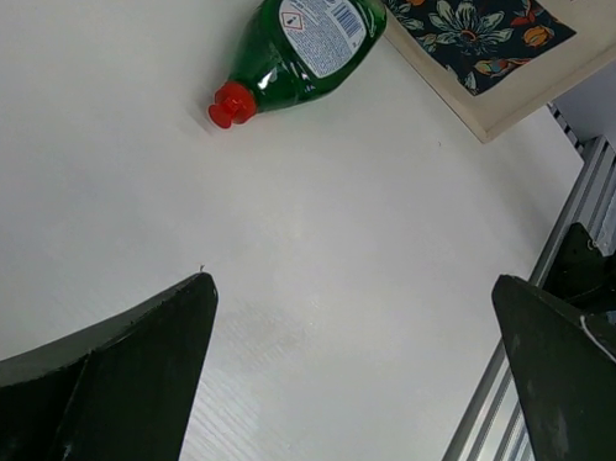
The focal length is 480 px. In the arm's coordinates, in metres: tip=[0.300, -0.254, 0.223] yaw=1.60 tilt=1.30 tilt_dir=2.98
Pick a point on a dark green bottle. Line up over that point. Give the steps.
Dark green bottle: pixel (316, 27)
Where the gripper would land: (171, 350)
Offset right in the picture ≈ 0.064 m
Offset up in the picture ≈ 0.263 m
Picture right, in the arm's axes = (cos(yaw), sin(yaw)) = (cos(1.60), sin(1.60)) = (-0.029, 1.000)
Picture up, in the arm's axes = (-sin(yaw), cos(yaw)) = (-1.000, -0.029)
Move = offset right × picture right + offset up × picture up = 0.064 × (-0.029, 1.000) + 0.263 × (-1.000, -0.029) = (-0.265, 0.056) m
New position = tip + move = (0.300, -0.254) + (-0.265, 0.056) = (0.035, -0.198) m
Distance to move = √((-0.265)² + 0.056²) = 0.271 m
Lined up before moving (within 0.02 m)? 0.271 ≥ 0.02, so no
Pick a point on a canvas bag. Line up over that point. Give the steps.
Canvas bag: pixel (507, 12)
Where the gripper would land: (171, 350)
Offset right in the picture ≈ 0.224 m
Offset up in the picture ≈ 0.315 m
Picture right, in the arm's axes = (cos(yaw), sin(yaw)) = (cos(1.60), sin(1.60)) = (-0.029, 1.000)
Picture up, in the arm's axes = (-sin(yaw), cos(yaw)) = (-1.000, -0.029)
Move = offset right × picture right + offset up × picture up = 0.224 × (-0.029, 1.000) + 0.315 × (-1.000, -0.029) = (-0.321, 0.215) m
New position = tip + move = (0.300, -0.254) + (-0.321, 0.215) = (-0.021, -0.039) m
Distance to move = √((-0.321)² + 0.215²) = 0.386 m
Lined up before moving (within 0.02 m)? 0.386 ≥ 0.02, so no
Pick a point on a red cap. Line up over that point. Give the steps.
Red cap: pixel (233, 105)
Where the gripper would land: (171, 350)
Offset right in the picture ≈ 0.008 m
Offset up in the picture ≈ 0.171 m
Picture right, in the arm's axes = (cos(yaw), sin(yaw)) = (cos(1.60), sin(1.60)) = (-0.029, 1.000)
Picture up, in the arm's axes = (-sin(yaw), cos(yaw)) = (-1.000, -0.029)
Move = offset right × picture right + offset up × picture up = 0.008 × (-0.029, 1.000) + 0.171 × (-1.000, -0.029) = (-0.171, 0.003) m
New position = tip + move = (0.300, -0.254) + (-0.171, 0.003) = (0.129, -0.251) m
Distance to move = √((-0.171)² + 0.003²) = 0.171 m
Lined up before moving (within 0.02 m)? 0.171 ≥ 0.02, so no
